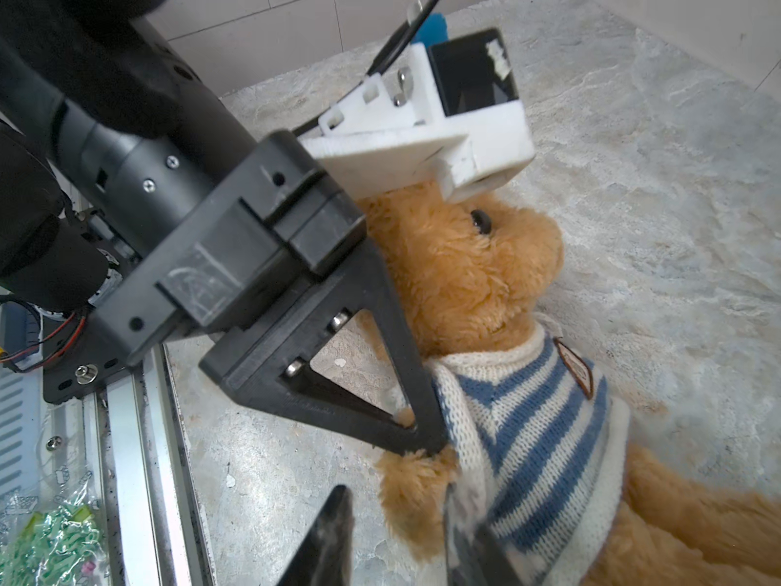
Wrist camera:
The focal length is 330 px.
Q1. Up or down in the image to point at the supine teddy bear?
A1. down

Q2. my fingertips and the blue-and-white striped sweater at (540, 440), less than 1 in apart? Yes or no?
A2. no

